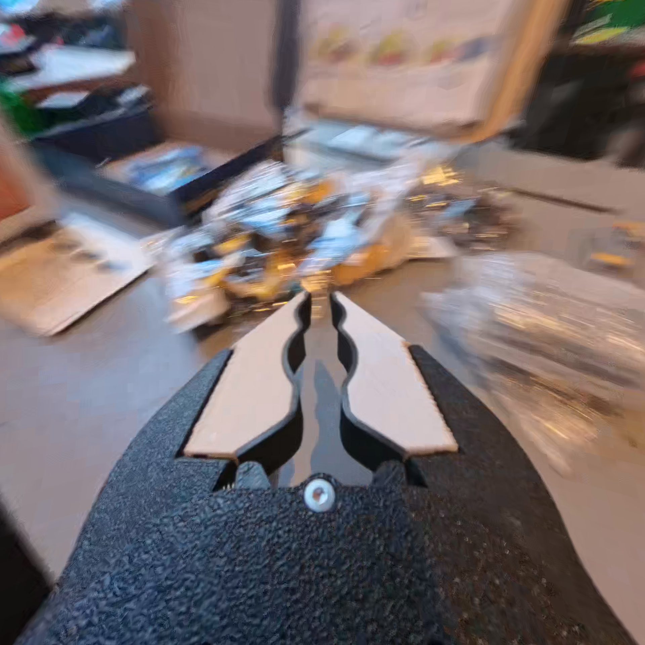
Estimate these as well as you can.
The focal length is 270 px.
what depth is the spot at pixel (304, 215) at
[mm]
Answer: 255mm
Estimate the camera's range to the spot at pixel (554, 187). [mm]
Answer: 413mm
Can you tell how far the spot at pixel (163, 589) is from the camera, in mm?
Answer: 40mm
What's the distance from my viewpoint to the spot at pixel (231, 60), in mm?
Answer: 426mm
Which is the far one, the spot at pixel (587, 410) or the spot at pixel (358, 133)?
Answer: the spot at pixel (358, 133)
